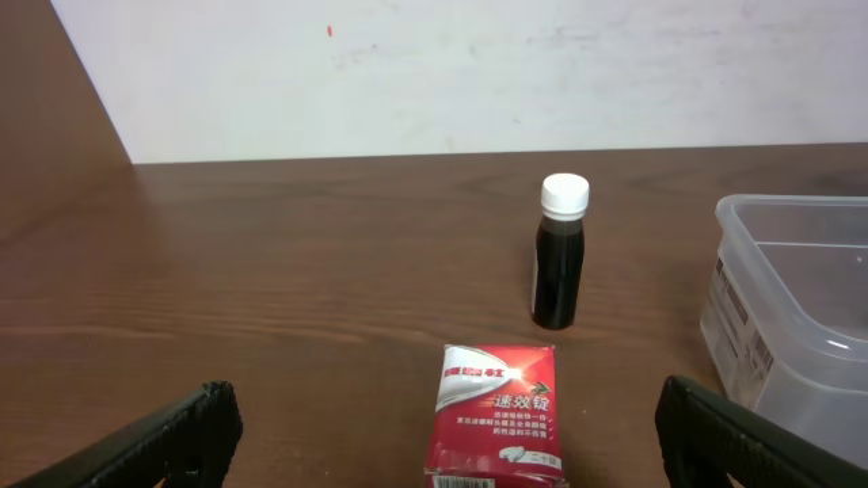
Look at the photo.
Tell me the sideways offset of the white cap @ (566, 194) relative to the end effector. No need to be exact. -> right by 8 cm
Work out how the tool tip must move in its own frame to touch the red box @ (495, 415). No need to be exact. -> right by 3 cm, down by 11 cm and forward by 10 cm
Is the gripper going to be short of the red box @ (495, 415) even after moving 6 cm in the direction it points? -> yes
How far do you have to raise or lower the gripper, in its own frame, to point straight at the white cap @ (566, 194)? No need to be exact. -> down by 2 cm
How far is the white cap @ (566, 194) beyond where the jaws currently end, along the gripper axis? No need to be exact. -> 19 cm
